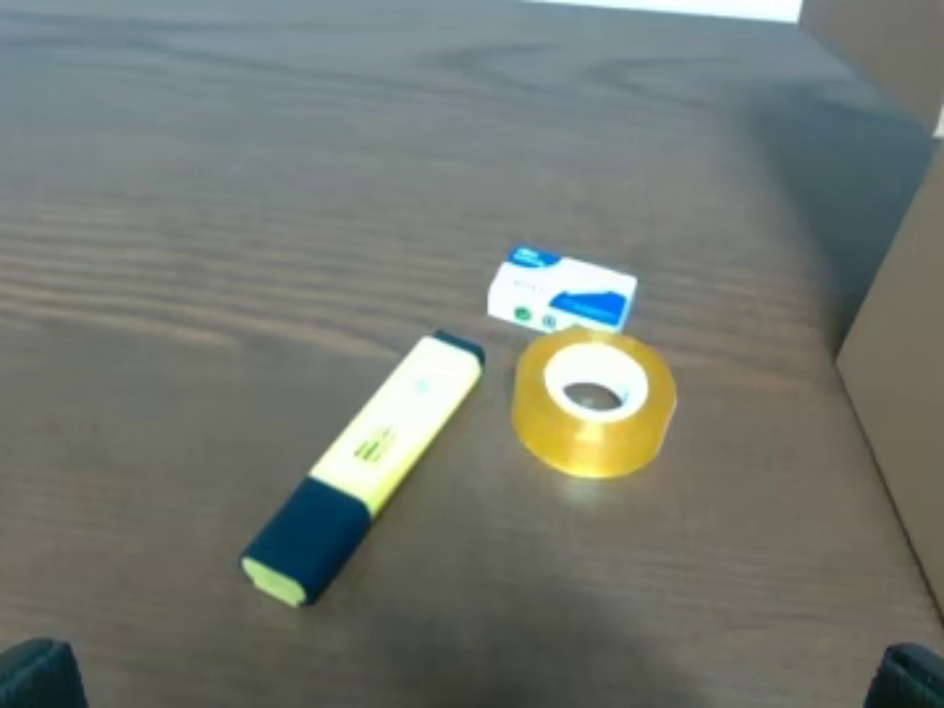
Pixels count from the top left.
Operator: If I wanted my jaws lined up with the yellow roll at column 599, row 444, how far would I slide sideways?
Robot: right 4.4 cm
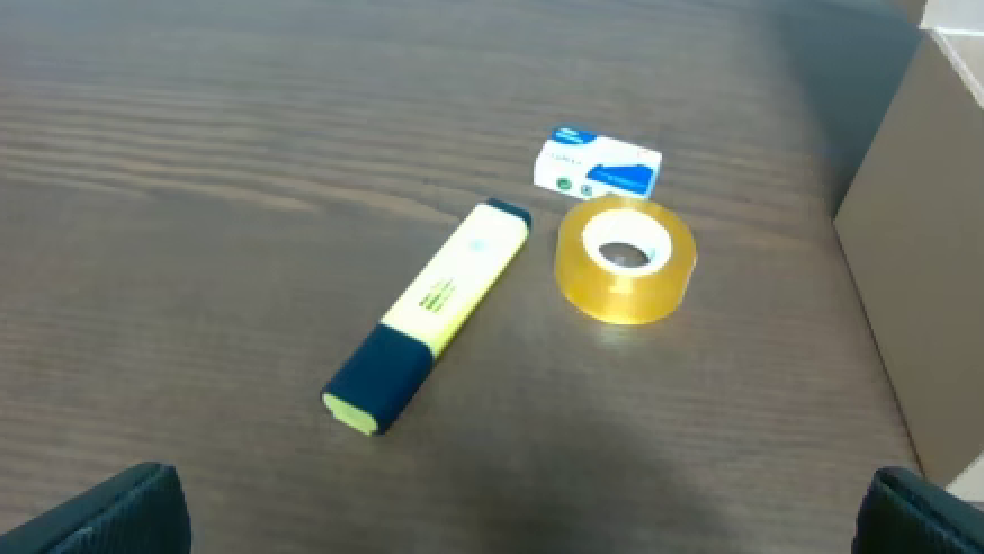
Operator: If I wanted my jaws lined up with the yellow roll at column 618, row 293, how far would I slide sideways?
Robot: right 3.9 cm
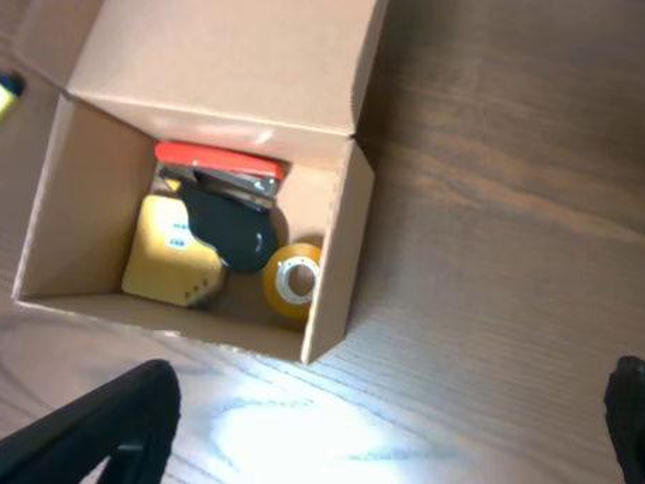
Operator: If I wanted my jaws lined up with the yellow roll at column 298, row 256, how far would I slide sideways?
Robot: left 6.8 cm
